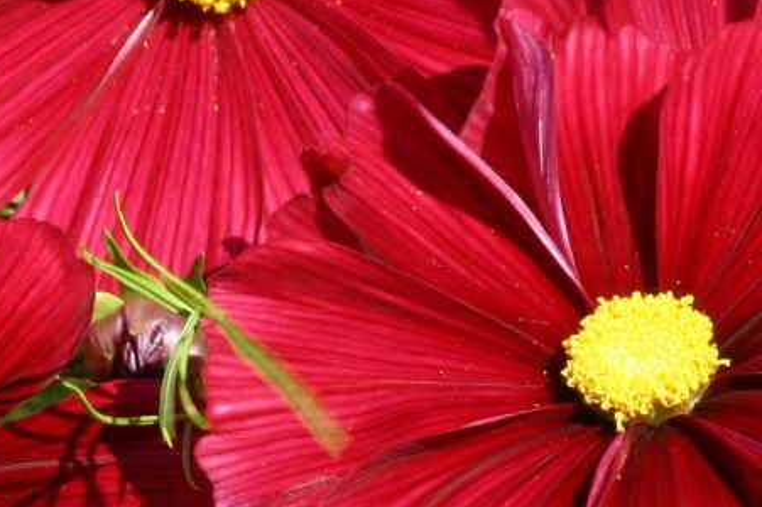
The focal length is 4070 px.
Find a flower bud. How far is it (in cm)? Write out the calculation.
Location: (132, 342)
Opposite edges: (85, 362), (181, 318)
Apparent size = √((181 − 85)² + (362 − 318)²) = 106 px
Physical size ≈ 1.1 cm
Distance = focal length × physical size / apparent size = 4070 × 1.1 / 106 = 42.2 cm
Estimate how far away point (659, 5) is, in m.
0.434
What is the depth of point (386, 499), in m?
0.402
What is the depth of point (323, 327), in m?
0.410
